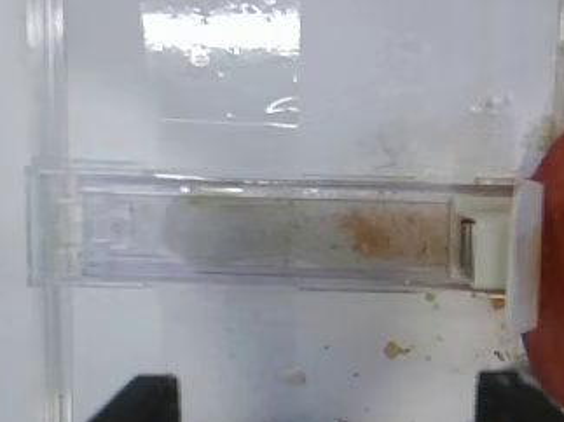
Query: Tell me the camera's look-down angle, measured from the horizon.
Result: About 83 deg
